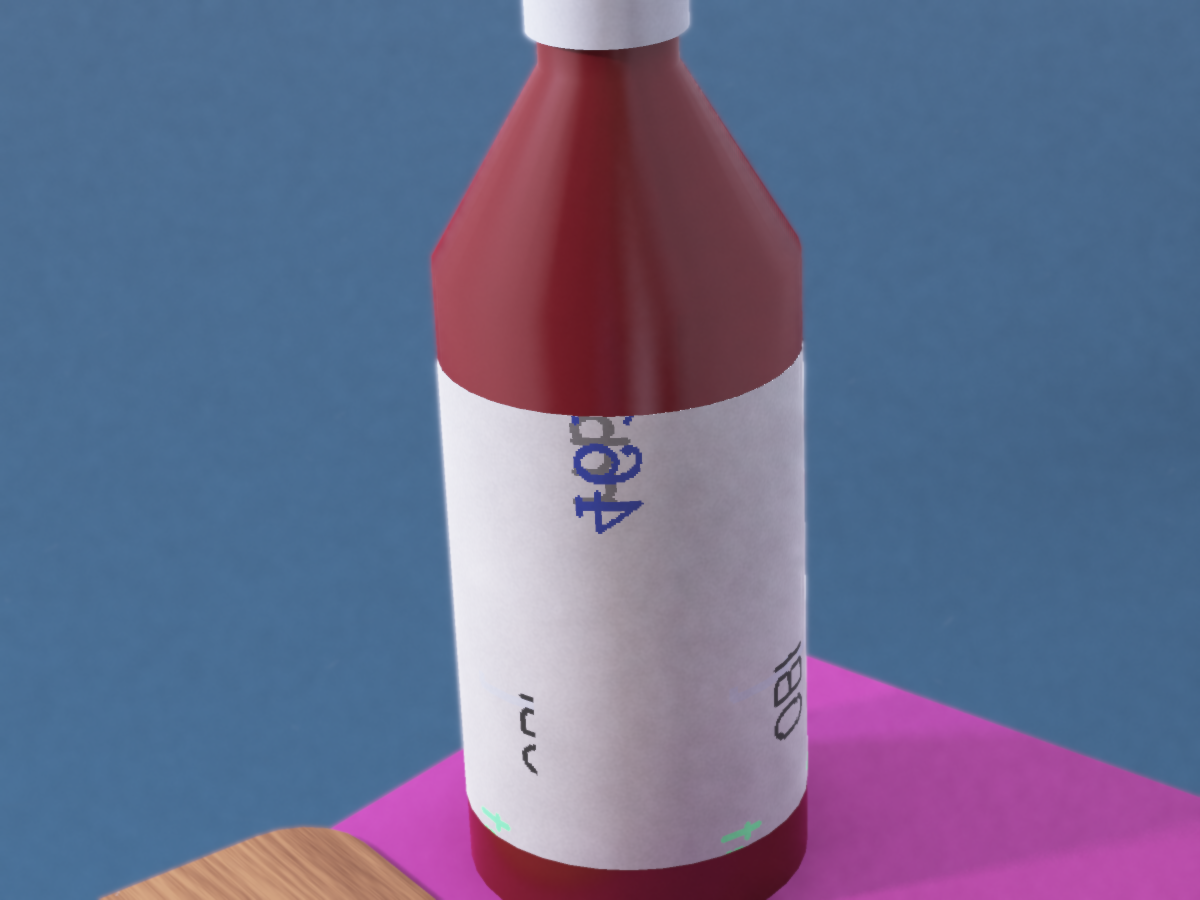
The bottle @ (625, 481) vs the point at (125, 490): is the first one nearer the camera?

Yep

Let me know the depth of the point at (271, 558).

Approximately 2.27 m

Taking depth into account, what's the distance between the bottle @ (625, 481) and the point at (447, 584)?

Approximately 1.73 m

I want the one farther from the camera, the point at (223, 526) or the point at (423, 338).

The point at (423, 338)

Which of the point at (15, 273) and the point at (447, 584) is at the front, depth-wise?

The point at (447, 584)

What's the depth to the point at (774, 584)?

Approximately 0.52 m

